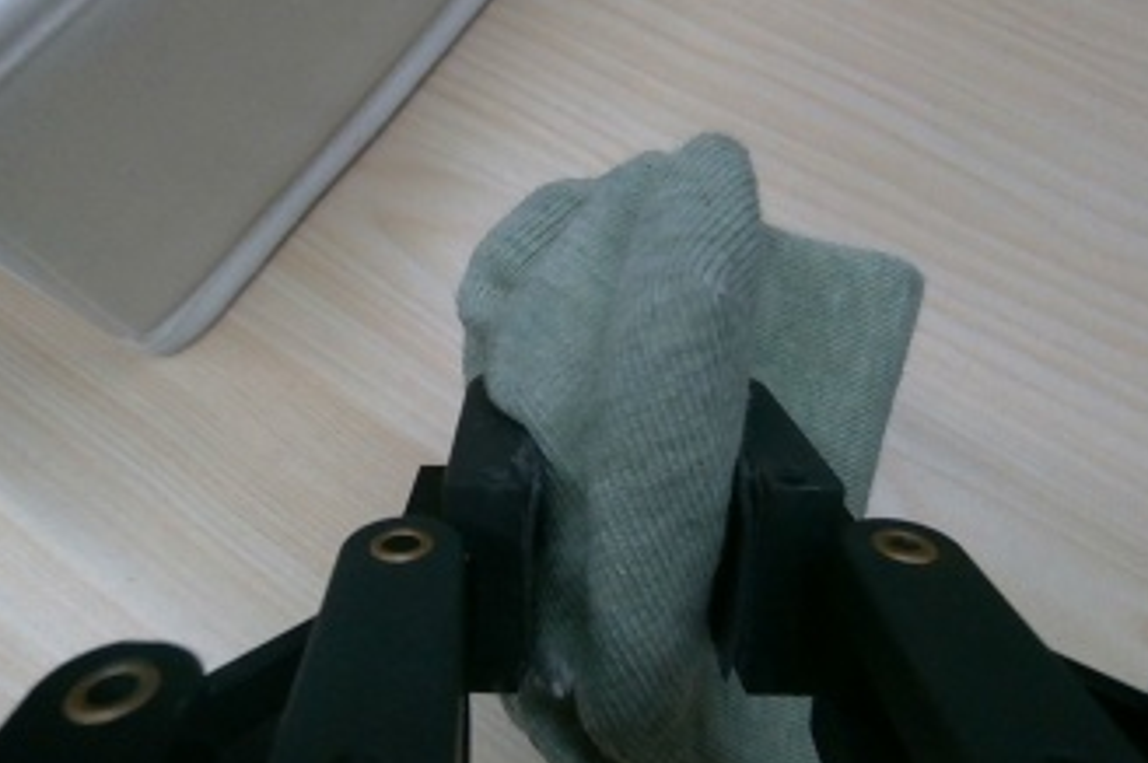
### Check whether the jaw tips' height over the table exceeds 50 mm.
yes

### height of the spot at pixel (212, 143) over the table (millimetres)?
47

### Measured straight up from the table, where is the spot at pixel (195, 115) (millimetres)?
58

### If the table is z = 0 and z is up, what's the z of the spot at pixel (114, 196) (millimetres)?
58

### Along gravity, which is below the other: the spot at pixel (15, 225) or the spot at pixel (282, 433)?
spot at pixel (282, 433)

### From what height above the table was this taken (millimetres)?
211

